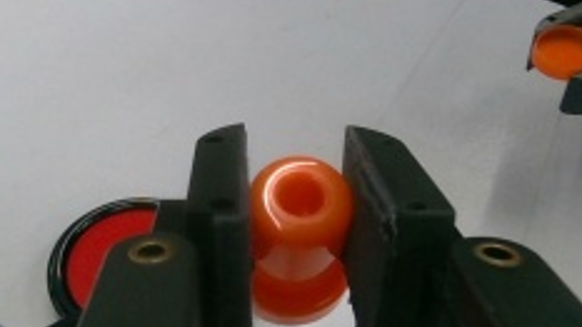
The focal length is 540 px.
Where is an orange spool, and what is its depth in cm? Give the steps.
Location: (298, 193)
Opposite edges: (300, 158), (300, 323)
Size in the image = 323 - 158 = 165 px
Real size ~ 3.1 cm
Distance = focal length * real size / size in the image = 540 * 3.1 / 165 = 10.1 cm
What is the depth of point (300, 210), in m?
0.100
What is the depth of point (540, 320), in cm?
6.0
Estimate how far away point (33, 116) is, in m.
0.262
